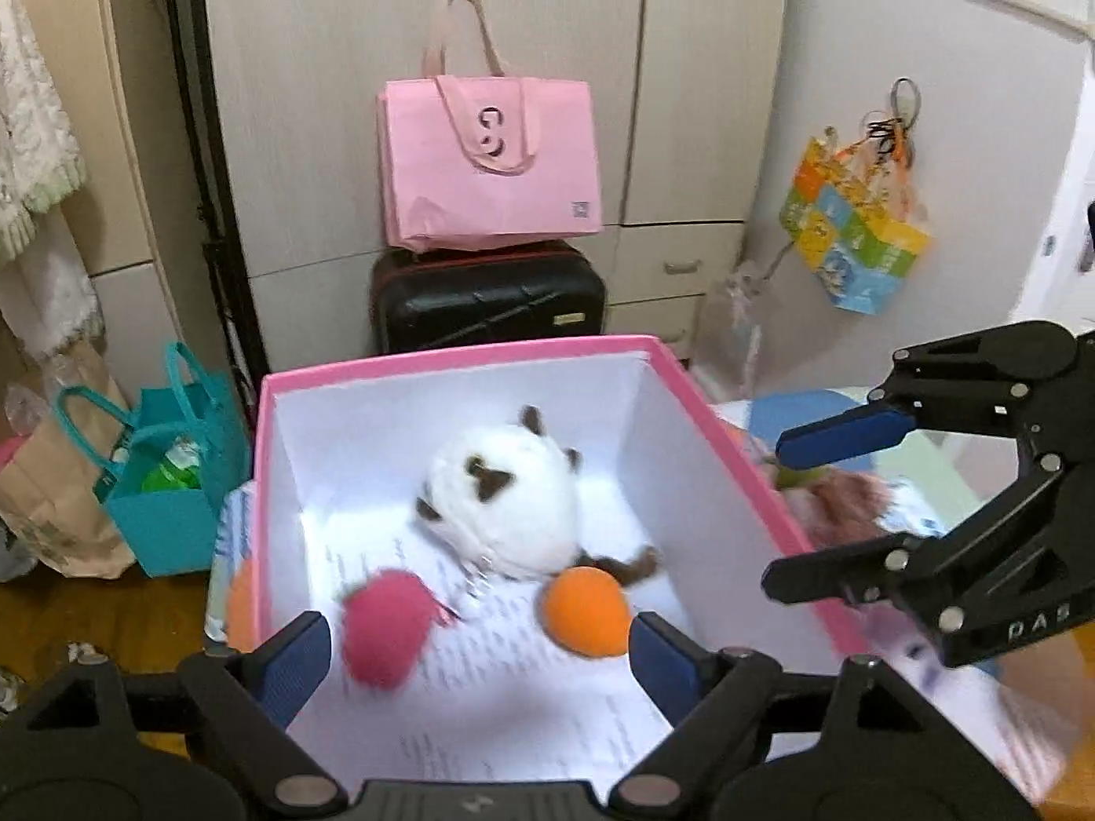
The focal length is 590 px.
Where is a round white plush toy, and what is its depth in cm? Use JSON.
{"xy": [499, 501], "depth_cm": 27.7}
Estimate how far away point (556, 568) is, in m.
0.299
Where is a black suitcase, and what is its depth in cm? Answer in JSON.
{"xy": [438, 299], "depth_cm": 80.3}
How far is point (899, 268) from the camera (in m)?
0.712
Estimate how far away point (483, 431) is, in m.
0.292
